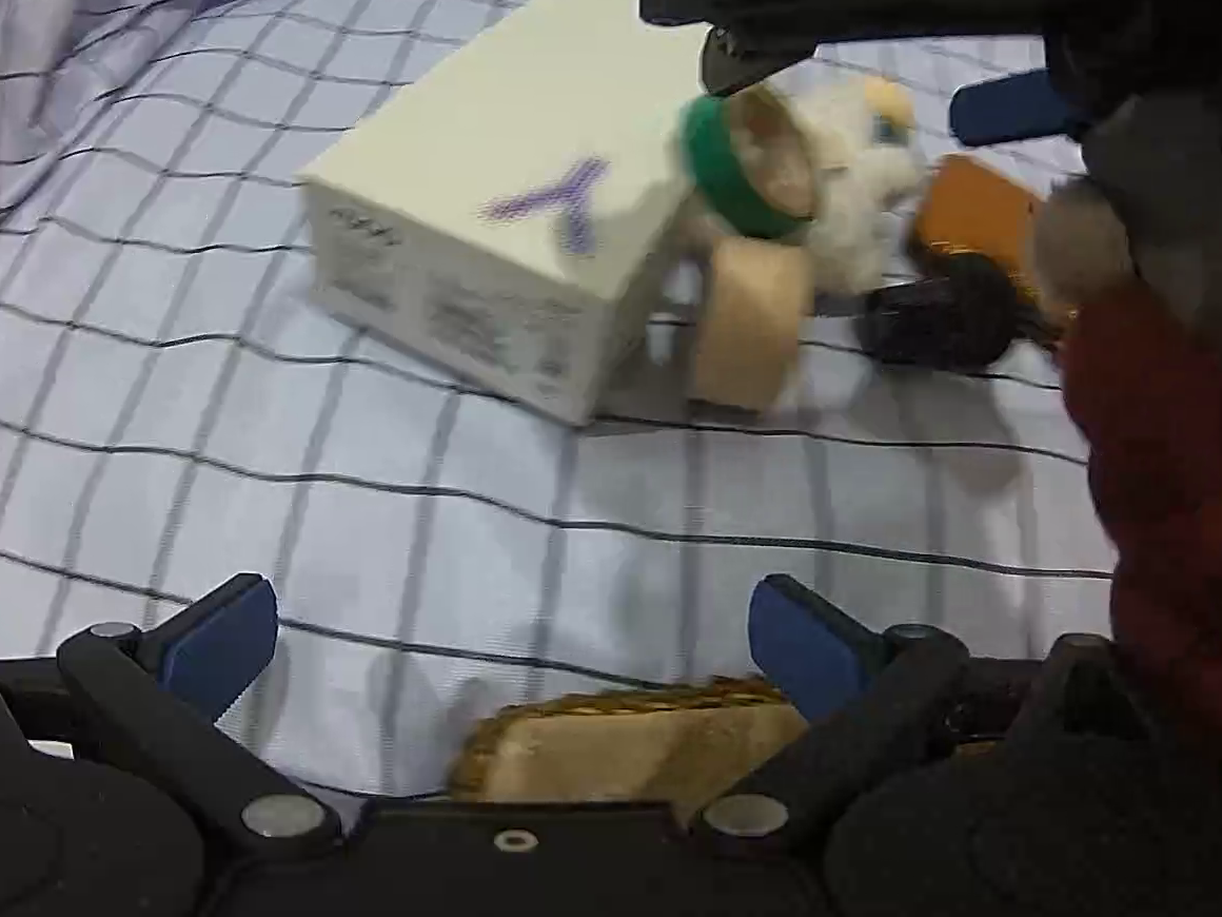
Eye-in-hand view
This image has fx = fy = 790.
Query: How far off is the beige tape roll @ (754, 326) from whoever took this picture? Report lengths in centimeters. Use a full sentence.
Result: The camera is separated from the beige tape roll @ (754, 326) by 19.5 centimeters.
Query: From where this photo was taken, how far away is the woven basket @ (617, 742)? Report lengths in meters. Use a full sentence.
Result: The distance from the camera to the woven basket @ (617, 742) is 0.165 meters.
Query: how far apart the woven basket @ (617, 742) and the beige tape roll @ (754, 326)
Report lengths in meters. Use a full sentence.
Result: From the woven basket @ (617, 742) to the beige tape roll @ (754, 326) it is 0.108 meters.
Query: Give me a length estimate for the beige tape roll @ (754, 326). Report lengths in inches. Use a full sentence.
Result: The object referred to as the beige tape roll @ (754, 326) is roughly 1.8 inches long.
